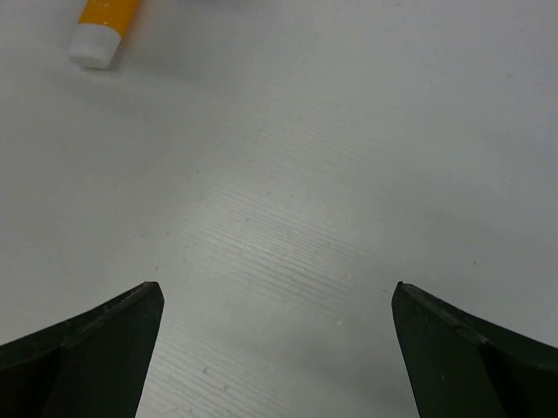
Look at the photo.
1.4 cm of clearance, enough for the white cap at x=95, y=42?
nope

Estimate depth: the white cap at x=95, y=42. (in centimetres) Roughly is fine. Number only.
29

